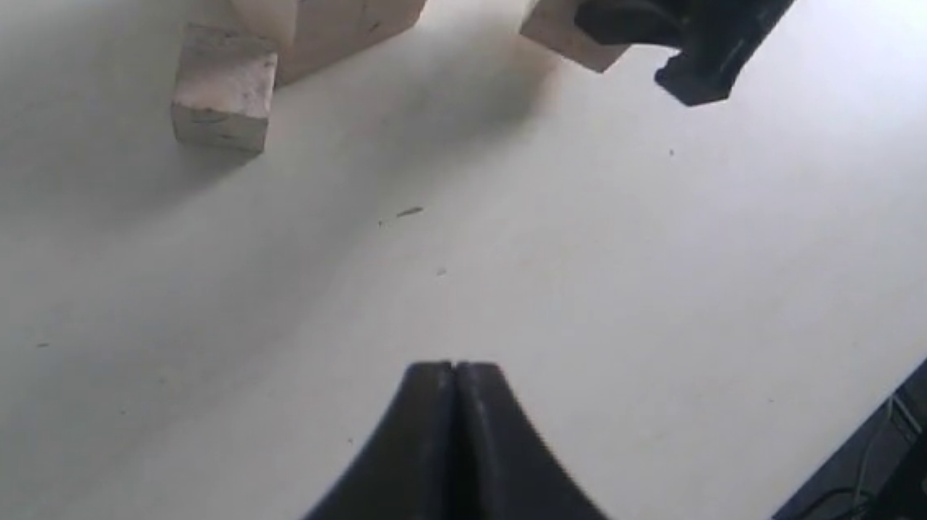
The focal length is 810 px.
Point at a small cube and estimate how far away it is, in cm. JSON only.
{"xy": [228, 68], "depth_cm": 34.3}
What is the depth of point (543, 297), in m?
0.390
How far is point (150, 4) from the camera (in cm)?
38.4
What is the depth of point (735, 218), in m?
0.432
